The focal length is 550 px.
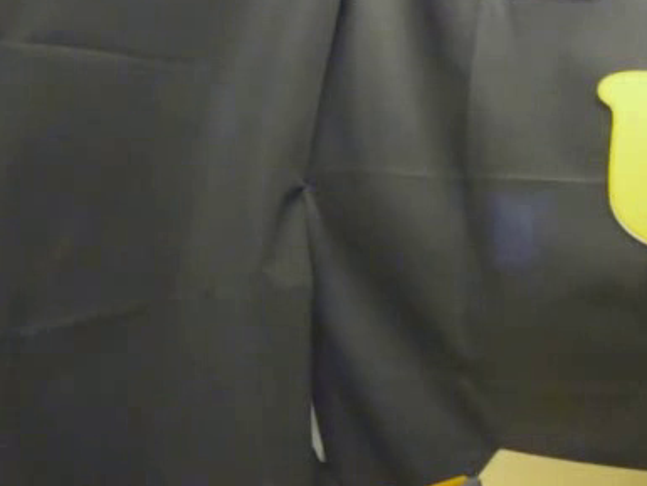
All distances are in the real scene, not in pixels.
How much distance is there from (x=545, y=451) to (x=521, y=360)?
21.1 centimetres

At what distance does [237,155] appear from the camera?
2.843ft

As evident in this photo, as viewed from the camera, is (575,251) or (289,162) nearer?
(575,251)

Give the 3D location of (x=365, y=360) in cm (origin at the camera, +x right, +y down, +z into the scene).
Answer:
(6.6, 24.0, 97.9)

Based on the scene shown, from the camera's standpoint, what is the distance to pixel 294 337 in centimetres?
94.8

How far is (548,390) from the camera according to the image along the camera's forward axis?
2.713 ft

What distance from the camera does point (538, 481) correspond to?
0.79m

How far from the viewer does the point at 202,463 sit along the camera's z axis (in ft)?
2.68

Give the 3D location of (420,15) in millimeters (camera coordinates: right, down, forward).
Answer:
(143, -467, 906)

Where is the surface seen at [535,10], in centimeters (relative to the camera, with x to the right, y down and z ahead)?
(32.3, -45.3, 78.7)

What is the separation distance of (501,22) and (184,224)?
641mm

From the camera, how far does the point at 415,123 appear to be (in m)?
0.89

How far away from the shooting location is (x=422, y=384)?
95.5cm

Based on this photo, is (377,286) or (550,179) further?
(377,286)

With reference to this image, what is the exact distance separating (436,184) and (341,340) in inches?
14.35

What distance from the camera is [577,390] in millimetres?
796

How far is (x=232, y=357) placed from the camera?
2.853 feet

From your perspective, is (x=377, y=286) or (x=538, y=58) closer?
(x=538, y=58)

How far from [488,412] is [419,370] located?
0.498ft

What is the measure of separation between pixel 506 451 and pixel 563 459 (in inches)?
4.31

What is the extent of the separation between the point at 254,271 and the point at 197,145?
24.2 cm
